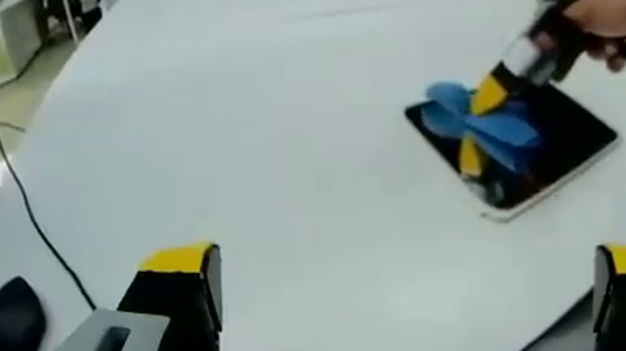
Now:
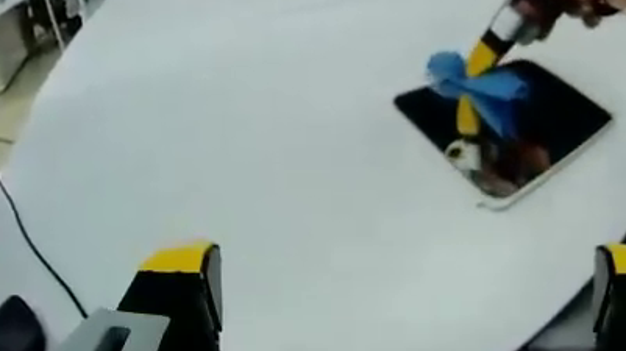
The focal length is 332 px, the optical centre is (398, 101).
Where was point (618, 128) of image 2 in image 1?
[624, 146]
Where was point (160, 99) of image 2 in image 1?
[174, 97]
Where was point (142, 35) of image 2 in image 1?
[158, 34]
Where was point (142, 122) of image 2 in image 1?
[156, 119]
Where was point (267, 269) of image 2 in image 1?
[272, 267]
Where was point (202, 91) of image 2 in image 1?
[216, 92]
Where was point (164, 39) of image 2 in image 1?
[180, 40]
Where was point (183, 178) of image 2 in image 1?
[194, 176]
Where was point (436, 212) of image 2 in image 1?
[440, 221]
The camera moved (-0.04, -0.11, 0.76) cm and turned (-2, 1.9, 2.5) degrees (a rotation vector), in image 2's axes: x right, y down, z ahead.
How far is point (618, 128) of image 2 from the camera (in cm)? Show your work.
In image 1: (624, 146)
Lens distortion: too large to triangulate
Depth by eye ≈ 34.4 cm
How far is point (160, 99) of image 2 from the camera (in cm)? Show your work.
In image 1: (174, 97)
Lens distortion: too large to triangulate
Depth by eye ≈ 33.6 cm
